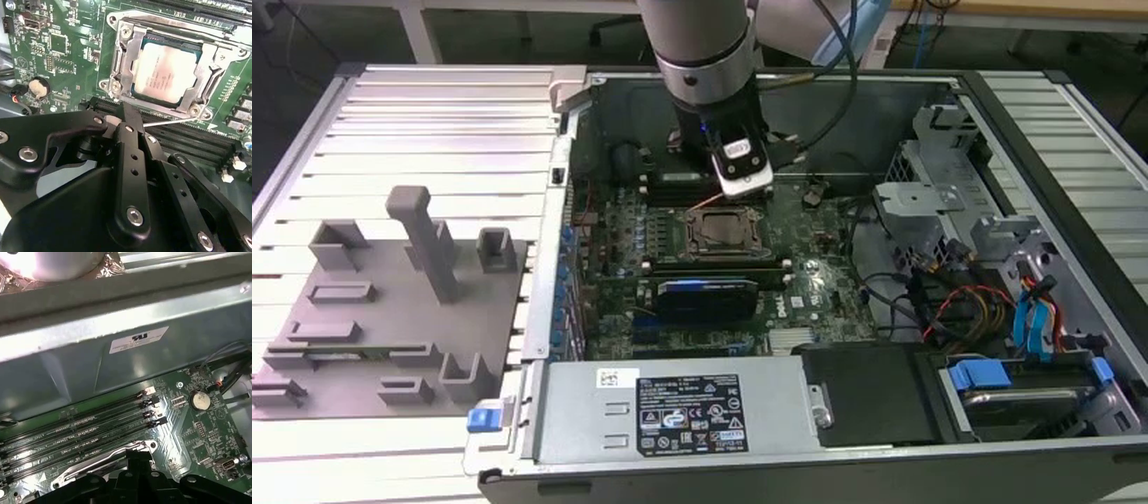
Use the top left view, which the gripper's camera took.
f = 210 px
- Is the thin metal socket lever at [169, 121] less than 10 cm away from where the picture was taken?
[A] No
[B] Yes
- [A]
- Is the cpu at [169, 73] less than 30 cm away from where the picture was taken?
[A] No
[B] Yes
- [B]
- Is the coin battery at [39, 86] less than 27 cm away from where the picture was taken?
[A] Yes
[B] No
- [A]
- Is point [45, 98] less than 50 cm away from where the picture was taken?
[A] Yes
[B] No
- [A]
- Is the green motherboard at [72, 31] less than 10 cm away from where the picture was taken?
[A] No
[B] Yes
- [A]
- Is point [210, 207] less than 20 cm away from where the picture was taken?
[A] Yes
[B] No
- [A]
